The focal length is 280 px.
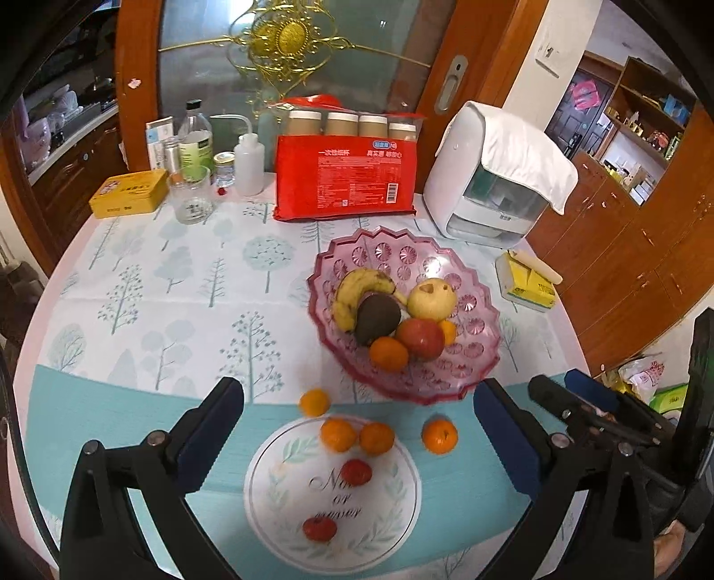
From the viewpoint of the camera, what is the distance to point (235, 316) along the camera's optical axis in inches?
13.88

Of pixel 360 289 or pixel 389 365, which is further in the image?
pixel 360 289

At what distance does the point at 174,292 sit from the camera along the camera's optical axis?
0.346 meters

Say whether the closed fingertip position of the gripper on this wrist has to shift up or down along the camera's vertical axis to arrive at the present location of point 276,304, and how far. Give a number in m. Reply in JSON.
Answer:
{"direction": "up", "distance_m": 0.033}

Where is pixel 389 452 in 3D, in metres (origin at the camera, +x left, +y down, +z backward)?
(-0.041, 0.181, -0.296)

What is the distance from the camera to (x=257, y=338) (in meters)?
0.343

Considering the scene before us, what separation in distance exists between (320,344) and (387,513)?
235mm

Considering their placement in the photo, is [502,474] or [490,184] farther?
[490,184]

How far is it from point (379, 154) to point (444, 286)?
0.887 ft

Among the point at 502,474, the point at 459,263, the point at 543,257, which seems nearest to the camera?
the point at 502,474

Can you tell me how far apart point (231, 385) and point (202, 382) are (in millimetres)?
244

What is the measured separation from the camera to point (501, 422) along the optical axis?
82 millimetres

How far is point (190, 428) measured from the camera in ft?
0.232

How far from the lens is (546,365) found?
429 mm

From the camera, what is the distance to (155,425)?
0.786 feet

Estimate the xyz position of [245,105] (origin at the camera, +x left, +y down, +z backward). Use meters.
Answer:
(0.243, -0.435, -0.457)

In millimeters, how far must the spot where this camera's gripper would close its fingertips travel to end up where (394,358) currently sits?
185

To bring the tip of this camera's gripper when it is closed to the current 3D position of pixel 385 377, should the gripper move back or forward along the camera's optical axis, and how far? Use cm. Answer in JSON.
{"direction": "forward", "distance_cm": 17.3}

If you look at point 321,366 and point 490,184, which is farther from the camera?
point 490,184

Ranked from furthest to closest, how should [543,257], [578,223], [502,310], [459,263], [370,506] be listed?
[543,257] > [578,223] > [502,310] > [459,263] > [370,506]

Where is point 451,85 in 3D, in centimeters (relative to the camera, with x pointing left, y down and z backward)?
(-21.3, -47.8, -43.7)

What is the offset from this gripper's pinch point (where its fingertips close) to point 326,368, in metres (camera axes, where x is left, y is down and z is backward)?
(0.037, 0.050, -0.212)

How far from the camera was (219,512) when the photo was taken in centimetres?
20.7

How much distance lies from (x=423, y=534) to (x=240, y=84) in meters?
0.835

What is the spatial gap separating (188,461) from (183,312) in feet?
1.093

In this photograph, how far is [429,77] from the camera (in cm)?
42.6

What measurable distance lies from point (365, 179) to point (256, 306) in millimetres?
295
